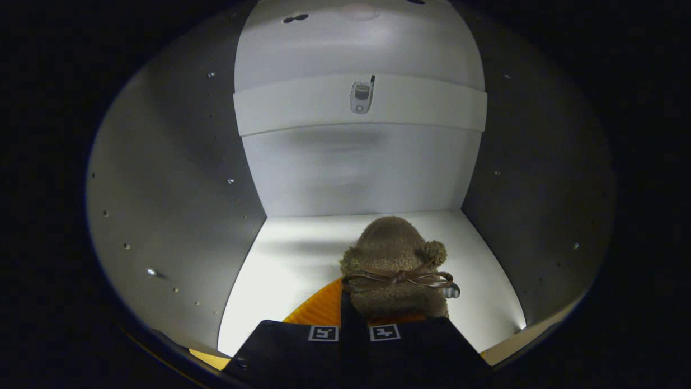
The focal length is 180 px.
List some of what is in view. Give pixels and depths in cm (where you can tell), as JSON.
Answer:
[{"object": "cabinet floor", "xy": [283, 266], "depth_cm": 19.2}, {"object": "white cross rail", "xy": [295, 106], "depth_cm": 17.9}, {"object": "orange sole", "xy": [319, 309]}, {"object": "brown fuzzy shoe", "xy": [394, 266]}]

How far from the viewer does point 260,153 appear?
210mm

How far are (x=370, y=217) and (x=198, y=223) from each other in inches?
8.58

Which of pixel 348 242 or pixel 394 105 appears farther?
pixel 348 242

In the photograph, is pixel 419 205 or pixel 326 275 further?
pixel 419 205

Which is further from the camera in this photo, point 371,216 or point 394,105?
point 371,216

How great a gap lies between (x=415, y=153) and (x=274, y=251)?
228 millimetres

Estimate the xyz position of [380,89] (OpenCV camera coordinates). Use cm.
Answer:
(3.7, -13.3, 16.9)

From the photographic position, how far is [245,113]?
17.8 centimetres

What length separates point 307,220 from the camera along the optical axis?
0.27 metres

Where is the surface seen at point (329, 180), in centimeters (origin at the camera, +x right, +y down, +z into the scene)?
(-2.1, -2.1, 23.4)

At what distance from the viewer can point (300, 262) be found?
0.642 feet

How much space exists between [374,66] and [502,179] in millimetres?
216

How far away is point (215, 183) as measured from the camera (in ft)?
0.51

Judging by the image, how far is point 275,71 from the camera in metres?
0.15

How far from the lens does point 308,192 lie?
24.5 cm

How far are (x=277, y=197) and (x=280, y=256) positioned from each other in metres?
0.10

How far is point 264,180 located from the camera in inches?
9.17
